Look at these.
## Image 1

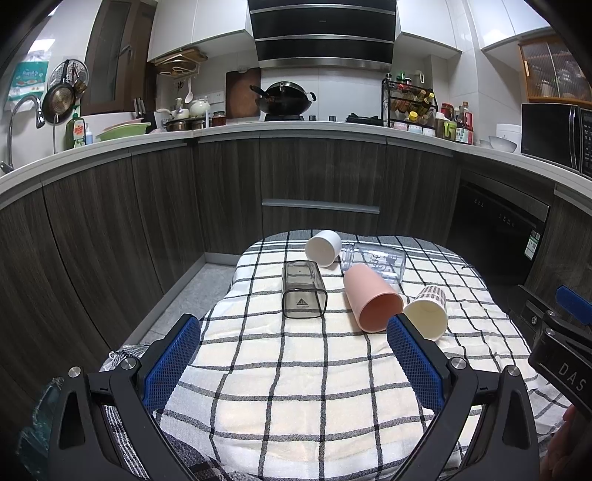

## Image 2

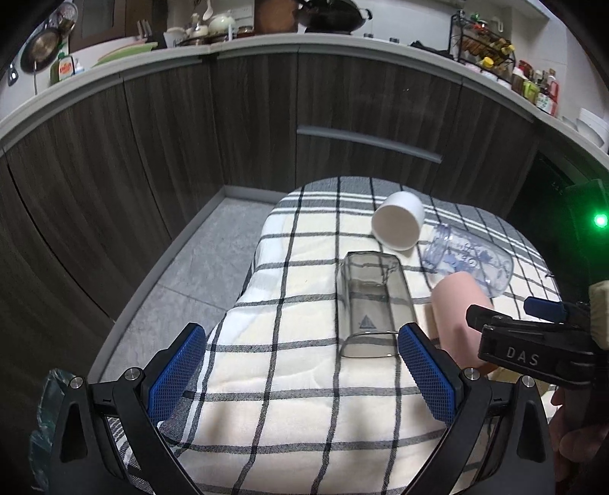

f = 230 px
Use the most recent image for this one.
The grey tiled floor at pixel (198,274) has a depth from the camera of 87.0 cm.
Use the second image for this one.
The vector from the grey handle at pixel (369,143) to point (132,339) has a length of 116.1 cm.
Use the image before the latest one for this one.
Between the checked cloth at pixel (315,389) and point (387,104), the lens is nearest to the checked cloth at pixel (315,389).
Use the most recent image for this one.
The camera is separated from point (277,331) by 22.3 cm.
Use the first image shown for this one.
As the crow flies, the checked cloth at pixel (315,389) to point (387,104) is 151.1 cm.
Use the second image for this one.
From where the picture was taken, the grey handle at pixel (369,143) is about 79.7 cm away.
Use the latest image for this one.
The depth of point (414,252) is 30.7 cm.
